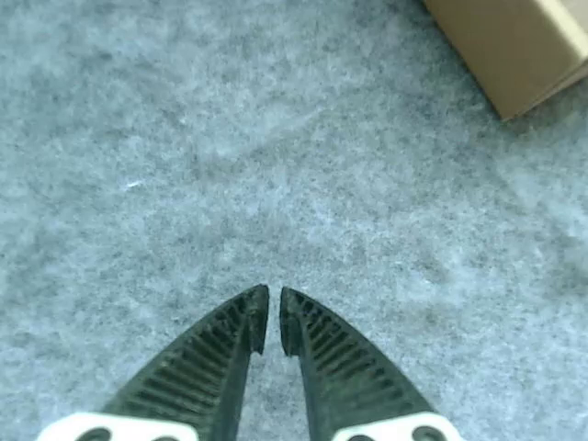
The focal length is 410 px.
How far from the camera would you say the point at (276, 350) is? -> 5.2 inches
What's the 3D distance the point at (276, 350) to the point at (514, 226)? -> 3.6 inches
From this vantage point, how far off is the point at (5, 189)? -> 5.4 inches
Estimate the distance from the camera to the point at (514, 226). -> 5.6 inches
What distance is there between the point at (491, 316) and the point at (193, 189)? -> 4.2 inches
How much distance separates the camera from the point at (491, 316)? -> 5.4 inches
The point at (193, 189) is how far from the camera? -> 5.5 inches
